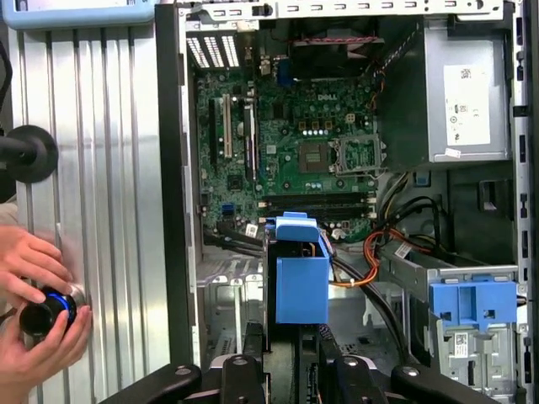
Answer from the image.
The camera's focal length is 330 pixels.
1. From the viewpoint of someone looking out from the camera, is the blue bracket on their right or left?
right
2. If the arm is centered on the blue carrier and needs to be centered on the blue bracket, does it move right or left in the camera view?
right
3. If a sonar at the camera pinged, whose echo would come back last, the blue carrier or the blue bracket?
the blue bracket
